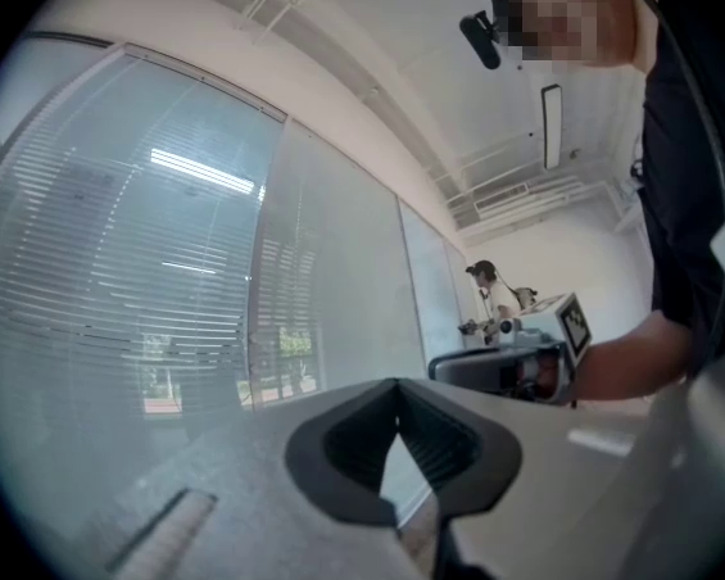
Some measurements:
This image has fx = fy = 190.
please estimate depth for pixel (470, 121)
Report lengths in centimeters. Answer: 168.6 cm
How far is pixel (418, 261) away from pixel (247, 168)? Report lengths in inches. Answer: 51.2 in
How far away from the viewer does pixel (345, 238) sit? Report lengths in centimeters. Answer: 97.3 cm
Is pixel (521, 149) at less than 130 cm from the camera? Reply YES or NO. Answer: NO
